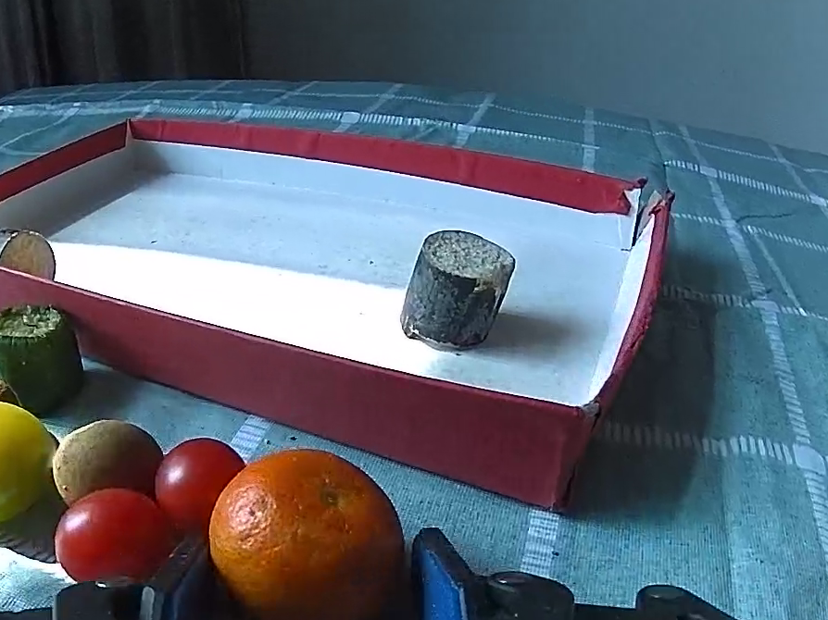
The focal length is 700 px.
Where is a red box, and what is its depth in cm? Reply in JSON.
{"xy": [506, 433], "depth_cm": 17.3}
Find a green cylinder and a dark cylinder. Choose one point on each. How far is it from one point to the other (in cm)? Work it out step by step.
Green cylinder: at (34, 357), depth: about 21.8 cm
Dark cylinder: at (456, 302), depth: about 23.6 cm
Offset in the image plane: about 14.4 cm
Depth offset = 23.6 - 21.8 = 1.8 cm
Distance = sqrt(offset in the image plane^2 + depth offset^2) = sqrt(14.4^2 + 1.8^2) = 14.5 cm
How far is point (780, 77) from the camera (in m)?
0.782
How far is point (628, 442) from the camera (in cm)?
20.1
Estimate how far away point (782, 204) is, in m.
0.379
